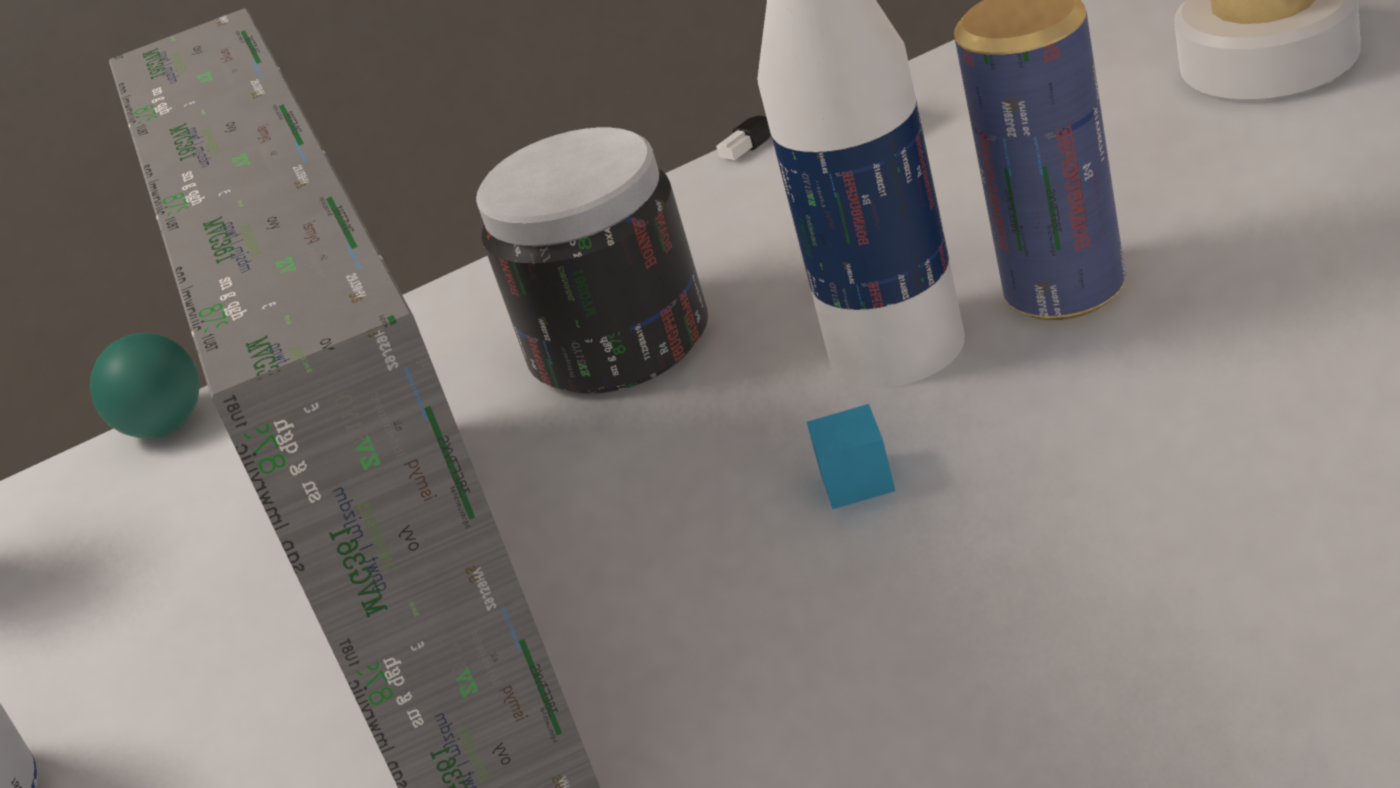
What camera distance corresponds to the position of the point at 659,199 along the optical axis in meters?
0.833

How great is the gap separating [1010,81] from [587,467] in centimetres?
23.9

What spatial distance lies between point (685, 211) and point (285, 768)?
392 millimetres

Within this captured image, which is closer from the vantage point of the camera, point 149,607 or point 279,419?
point 279,419

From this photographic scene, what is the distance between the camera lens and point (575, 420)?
0.848 m

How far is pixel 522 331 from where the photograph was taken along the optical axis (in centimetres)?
85.5

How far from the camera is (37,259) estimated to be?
4.102ft

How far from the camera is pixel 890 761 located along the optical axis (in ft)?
2.071

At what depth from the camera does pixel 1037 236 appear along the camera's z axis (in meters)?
0.791

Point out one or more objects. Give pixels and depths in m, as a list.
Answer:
- jar [592, 260]: 0.816 m
- can [1042, 154]: 0.768 m

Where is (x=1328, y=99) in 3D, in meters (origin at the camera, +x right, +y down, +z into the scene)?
(0.302, -0.141, 0.913)

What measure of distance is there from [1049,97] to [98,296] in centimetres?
75.6

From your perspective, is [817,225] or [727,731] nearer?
[727,731]

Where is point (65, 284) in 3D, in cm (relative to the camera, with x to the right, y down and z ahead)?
(-42.2, -7.3, 126.5)

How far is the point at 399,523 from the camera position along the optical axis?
1.783 ft

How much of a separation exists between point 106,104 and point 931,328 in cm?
66.4

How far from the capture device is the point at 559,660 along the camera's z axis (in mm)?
716

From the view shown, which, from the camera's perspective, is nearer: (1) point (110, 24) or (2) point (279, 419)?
(2) point (279, 419)
